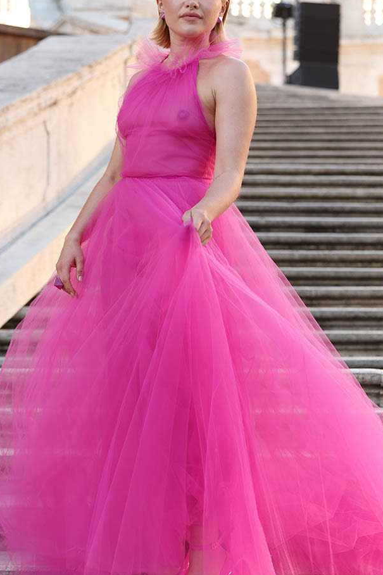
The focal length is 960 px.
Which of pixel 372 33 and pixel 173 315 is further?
pixel 372 33

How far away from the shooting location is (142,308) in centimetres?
251

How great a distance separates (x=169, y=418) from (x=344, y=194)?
203 inches

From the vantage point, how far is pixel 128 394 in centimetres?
246

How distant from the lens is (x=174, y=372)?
240 cm

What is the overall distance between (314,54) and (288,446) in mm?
17690

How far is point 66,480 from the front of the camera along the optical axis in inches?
99.2

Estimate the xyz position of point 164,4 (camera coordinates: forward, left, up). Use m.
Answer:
(2.75, 0.08, 0.80)

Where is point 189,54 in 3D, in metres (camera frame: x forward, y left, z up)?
(2.72, 0.01, 0.66)

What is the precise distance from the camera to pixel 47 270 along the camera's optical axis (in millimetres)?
5498

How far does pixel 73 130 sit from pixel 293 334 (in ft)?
14.8

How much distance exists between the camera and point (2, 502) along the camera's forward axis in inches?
103

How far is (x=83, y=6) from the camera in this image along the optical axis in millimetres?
23063

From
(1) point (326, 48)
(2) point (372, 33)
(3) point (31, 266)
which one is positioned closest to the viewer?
(3) point (31, 266)

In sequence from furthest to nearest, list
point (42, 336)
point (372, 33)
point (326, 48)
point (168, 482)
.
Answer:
point (372, 33), point (326, 48), point (42, 336), point (168, 482)

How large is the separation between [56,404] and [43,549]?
0.38m

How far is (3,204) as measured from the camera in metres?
5.51

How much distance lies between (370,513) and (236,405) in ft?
1.55

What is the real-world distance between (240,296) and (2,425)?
803mm

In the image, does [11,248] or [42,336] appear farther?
[11,248]

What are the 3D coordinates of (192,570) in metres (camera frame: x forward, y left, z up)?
(2.37, 0.00, -0.70)

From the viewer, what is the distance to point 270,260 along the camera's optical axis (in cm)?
281

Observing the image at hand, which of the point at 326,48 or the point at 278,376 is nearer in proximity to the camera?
the point at 278,376
